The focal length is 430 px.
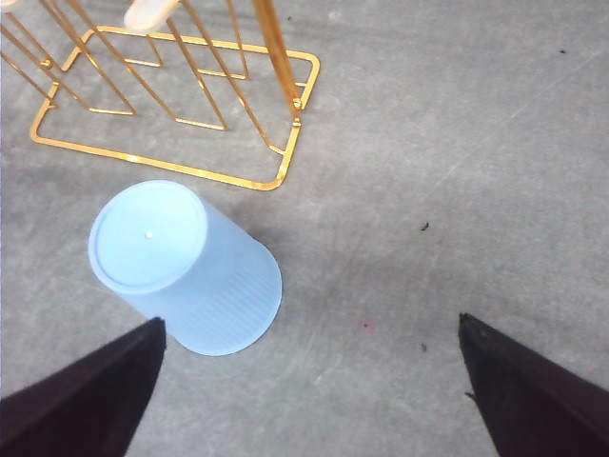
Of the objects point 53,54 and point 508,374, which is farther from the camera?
point 53,54

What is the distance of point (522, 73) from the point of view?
331 mm

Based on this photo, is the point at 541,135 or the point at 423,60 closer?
the point at 541,135

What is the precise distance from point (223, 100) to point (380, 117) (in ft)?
0.429

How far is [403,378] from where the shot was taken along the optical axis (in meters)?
0.260

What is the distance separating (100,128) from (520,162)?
0.332 metres

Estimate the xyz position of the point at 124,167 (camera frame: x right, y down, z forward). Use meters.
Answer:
(-0.151, -0.048, 0.346)

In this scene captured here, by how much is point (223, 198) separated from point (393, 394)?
18.0cm

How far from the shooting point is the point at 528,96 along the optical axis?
32.2cm

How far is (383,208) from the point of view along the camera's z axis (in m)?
0.303

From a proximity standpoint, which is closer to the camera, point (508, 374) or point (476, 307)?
point (508, 374)

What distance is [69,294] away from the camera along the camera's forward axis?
30.9cm

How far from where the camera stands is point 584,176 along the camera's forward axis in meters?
0.293

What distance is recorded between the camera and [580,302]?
263 millimetres

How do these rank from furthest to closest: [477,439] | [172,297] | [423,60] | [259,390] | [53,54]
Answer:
[53,54] → [423,60] → [259,390] → [477,439] → [172,297]

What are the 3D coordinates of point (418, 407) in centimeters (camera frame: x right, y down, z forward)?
(6.2, 10.5, 25.4)

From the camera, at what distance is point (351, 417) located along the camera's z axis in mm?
256

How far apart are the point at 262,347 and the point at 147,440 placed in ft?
0.288

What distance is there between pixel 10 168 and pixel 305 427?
0.316 meters

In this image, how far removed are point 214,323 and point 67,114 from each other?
0.259m

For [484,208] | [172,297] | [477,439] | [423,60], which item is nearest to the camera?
[172,297]

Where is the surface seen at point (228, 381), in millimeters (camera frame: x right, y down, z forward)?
(-53, 97, 273)

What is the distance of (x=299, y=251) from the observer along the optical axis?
300mm
